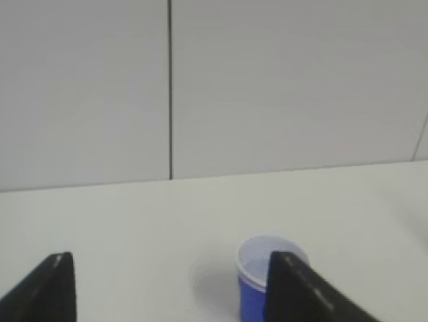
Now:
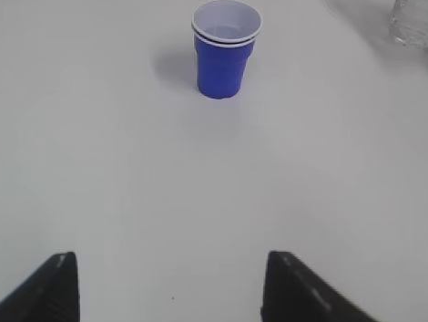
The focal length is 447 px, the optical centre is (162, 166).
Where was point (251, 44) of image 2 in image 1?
hidden
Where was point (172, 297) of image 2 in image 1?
out of view
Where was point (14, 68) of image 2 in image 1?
hidden
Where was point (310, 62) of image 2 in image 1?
[362, 297]
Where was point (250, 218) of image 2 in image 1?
out of view
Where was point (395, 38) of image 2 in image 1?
out of view
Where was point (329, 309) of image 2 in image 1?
on the gripper
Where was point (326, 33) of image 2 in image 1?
[376, 260]
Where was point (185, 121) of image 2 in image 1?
out of view
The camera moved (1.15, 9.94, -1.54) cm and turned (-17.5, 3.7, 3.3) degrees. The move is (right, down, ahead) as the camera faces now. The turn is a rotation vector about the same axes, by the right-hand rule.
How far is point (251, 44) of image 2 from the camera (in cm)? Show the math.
Match in image 1: hidden, so can't triangulate
Depth ≈ 44.8 cm
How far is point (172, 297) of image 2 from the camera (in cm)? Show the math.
Match in image 1: out of view, so can't triangulate
Depth ≈ 35.9 cm
